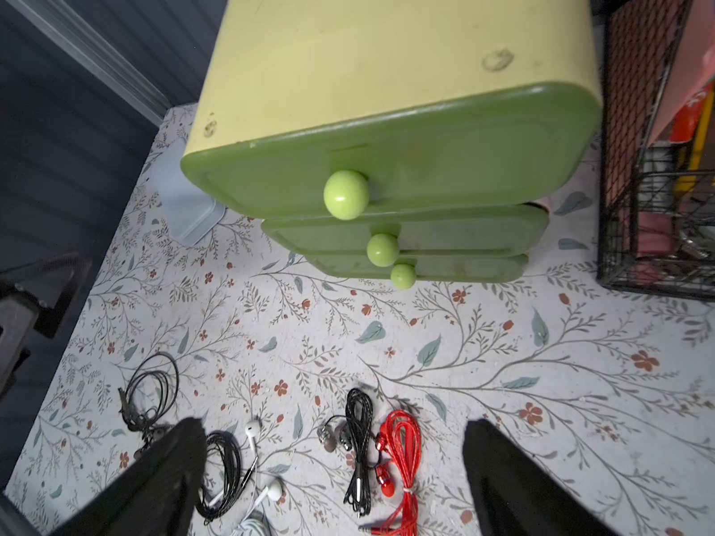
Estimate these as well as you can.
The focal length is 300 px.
Question: Compute the depth of the point at (384, 298) in camera coordinates.
Answer: About 337 mm

Question: In terms of distance to the camera, which is greater: the point at (58, 514) or the point at (649, 134)?
Answer: The point at (58, 514)

Question: What's the depth of the point at (457, 440) in this frame?
Answer: About 276 mm

Question: Estimate, in the real 3D scene, the distance from the point at (384, 298) to the point at (307, 268).
Answer: About 111 mm

Question: What's the depth of the point at (307, 268) in this frame?
Answer: About 384 mm

